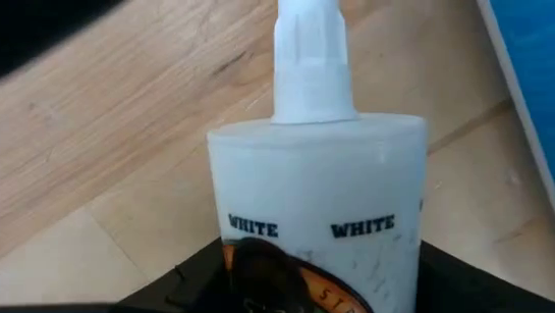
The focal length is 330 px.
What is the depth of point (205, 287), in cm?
6.7
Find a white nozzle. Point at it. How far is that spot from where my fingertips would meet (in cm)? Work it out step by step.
Where the fingertips would meet: pixel (319, 244), depth ≈ 11.0 cm
White nozzle: pixel (312, 65), depth ≈ 6.8 cm
Ahead = object depth - fingertip depth = 6.8 - 11.0 = -4.2 cm
Right of the fingertips ≈ -0.5 cm
Down from the fingertips ≈ -4.4 cm
Distance = √(ahead² + right² + down²) = √((-4.2)² + (-0.5)² + (-4.4)²) = 6.1 cm
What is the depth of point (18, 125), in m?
0.093
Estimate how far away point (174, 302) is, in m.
0.060
